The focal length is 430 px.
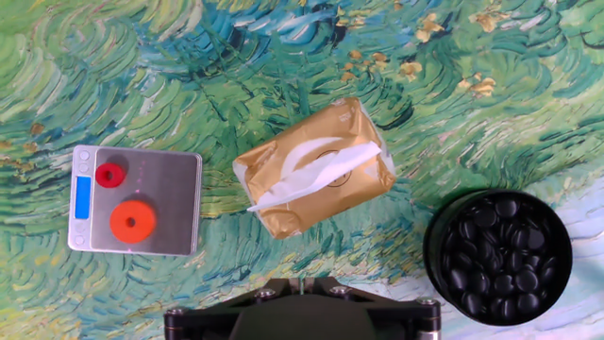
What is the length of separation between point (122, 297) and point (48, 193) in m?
0.13

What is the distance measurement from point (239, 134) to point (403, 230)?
0.20 m

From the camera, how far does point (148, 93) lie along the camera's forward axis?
441mm

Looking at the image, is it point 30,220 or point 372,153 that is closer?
point 372,153

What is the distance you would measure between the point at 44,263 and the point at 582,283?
56.7 cm

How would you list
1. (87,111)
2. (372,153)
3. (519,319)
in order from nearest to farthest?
(372,153) → (519,319) → (87,111)

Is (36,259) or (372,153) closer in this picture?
(372,153)

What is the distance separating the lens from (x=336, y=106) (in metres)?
0.41

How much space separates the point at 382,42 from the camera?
1.465ft

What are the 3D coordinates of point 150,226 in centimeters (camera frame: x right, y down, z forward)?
(-15.4, 5.0, 42.4)

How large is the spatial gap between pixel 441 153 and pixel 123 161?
0.33 m

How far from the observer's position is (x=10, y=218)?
440 mm

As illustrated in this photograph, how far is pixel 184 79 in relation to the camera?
1.450 ft

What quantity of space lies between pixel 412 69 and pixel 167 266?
329 mm

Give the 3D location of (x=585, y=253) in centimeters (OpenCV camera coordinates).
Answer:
(29.9, 8.3, 45.6)

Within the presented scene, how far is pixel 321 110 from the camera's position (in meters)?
0.41

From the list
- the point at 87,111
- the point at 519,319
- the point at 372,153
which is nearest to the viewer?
the point at 372,153

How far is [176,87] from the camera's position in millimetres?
442

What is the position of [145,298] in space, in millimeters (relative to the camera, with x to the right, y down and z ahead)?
(-166, 128, 446)

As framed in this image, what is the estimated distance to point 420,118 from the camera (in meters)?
0.45

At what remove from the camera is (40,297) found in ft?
1.45

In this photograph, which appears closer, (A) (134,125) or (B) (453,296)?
(B) (453,296)

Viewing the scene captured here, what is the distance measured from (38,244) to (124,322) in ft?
0.39
